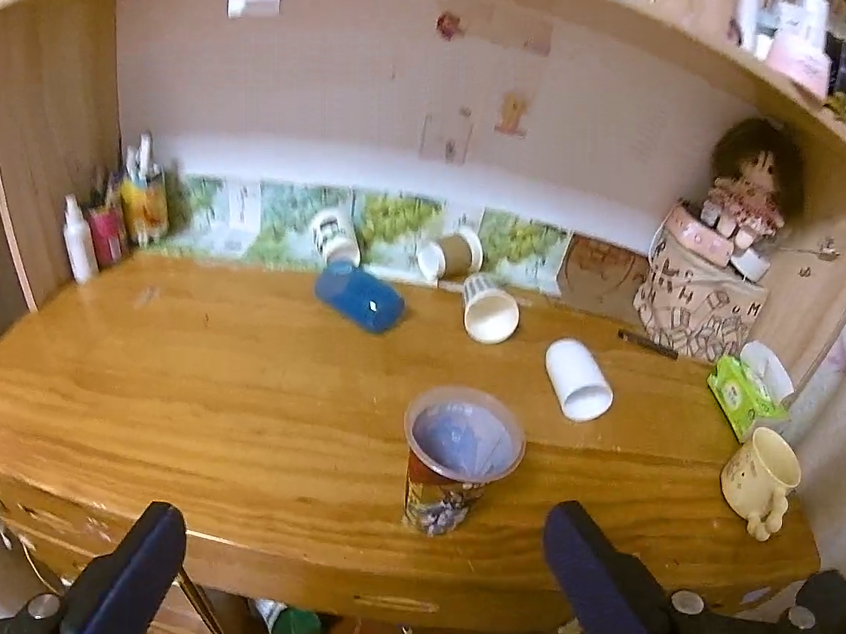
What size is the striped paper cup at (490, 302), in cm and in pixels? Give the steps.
Real span ≈ 8.2 cm
Edge pixels: (490, 280), (490, 344)
Apparent span = 344 - 280 = 64 px
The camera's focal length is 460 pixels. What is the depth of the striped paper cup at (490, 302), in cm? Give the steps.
Depth = focal length · real span / apparent span = 460 · 8.2 / 64 = 58.9 cm
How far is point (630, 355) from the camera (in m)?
0.610
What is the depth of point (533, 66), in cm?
51.3
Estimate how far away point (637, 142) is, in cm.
55.0
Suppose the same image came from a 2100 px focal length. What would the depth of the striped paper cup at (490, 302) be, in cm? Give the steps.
Depth = focal length · real span / apparent span = 2100 · 8.2 / 64 = 269.1 cm
